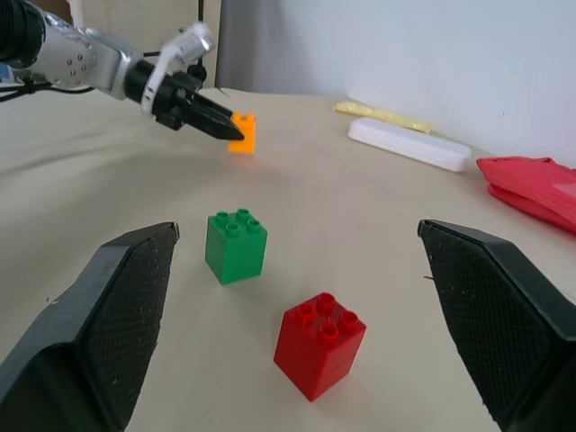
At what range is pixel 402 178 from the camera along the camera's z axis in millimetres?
482

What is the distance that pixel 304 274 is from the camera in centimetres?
26.6

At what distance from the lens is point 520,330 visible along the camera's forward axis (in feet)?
0.206

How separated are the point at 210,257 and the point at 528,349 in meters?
0.213

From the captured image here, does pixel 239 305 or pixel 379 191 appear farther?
pixel 379 191

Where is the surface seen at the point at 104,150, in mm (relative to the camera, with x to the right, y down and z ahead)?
(-206, -73, 406)

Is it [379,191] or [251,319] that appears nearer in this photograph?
[251,319]

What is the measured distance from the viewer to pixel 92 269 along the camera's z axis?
6.8 centimetres

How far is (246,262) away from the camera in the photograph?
0.794 feet

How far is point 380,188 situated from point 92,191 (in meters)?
0.315

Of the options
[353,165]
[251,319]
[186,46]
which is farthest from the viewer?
[353,165]

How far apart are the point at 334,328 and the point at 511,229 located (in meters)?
0.313

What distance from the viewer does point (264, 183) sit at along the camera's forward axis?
0.395 meters

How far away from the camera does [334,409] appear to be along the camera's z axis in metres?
0.174

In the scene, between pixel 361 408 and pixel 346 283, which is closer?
pixel 361 408

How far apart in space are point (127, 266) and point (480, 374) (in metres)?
0.076

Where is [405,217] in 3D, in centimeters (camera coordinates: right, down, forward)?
(12.9, 0.3, 37.7)

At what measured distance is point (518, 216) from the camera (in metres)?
0.425

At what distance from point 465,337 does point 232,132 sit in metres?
0.375

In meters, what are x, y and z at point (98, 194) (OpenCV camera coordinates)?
(-0.167, -0.017, 0.319)

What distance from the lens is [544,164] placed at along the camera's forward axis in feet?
1.755

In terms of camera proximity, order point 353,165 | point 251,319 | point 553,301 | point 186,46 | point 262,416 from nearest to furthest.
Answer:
point 553,301
point 262,416
point 251,319
point 186,46
point 353,165

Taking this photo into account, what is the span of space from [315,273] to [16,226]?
0.737 ft
